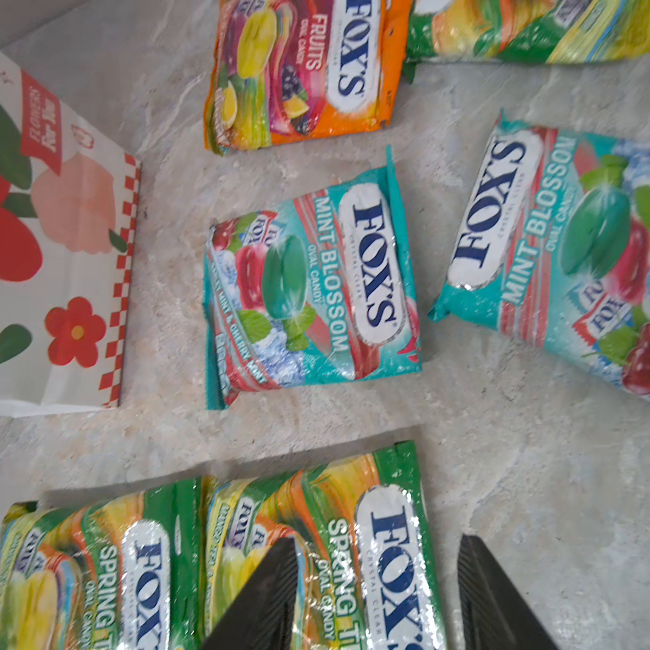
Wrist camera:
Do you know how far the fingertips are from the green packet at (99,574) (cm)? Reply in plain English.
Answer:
The Euclidean distance from the gripper fingertips to the green packet at (99,574) is 24.9 centimeters.
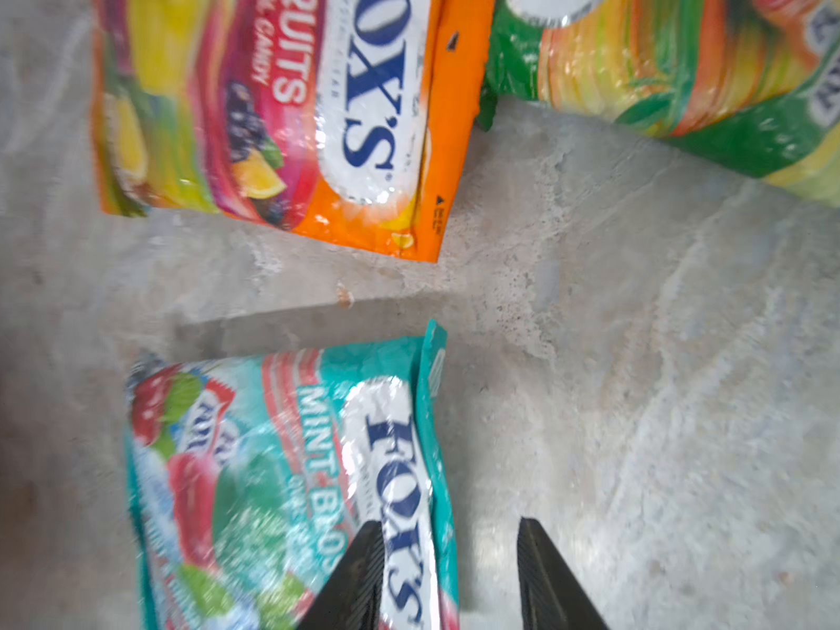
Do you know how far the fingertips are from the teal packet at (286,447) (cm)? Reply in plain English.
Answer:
The Euclidean distance from the gripper fingertips to the teal packet at (286,447) is 7.2 centimeters.
